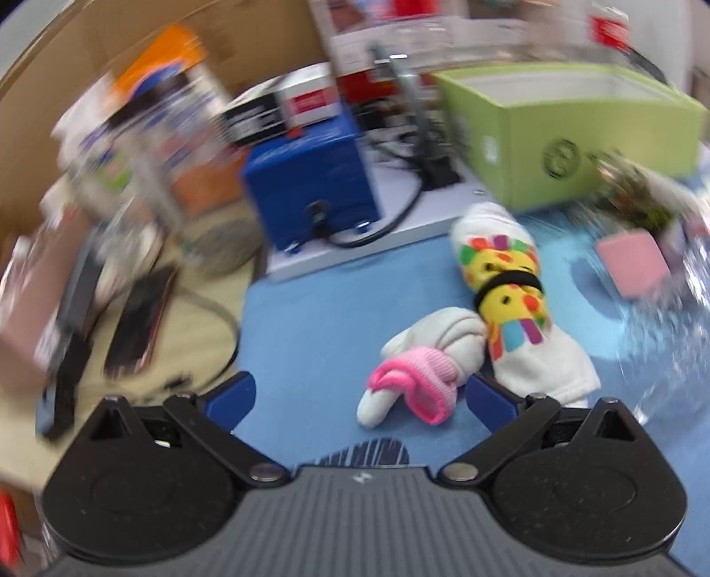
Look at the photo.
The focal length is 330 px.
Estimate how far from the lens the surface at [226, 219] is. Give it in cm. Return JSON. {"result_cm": 29.1}
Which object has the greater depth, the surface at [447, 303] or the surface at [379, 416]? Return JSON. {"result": "surface at [447, 303]"}
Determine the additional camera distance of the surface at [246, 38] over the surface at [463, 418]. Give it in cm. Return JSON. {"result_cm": 17.0}
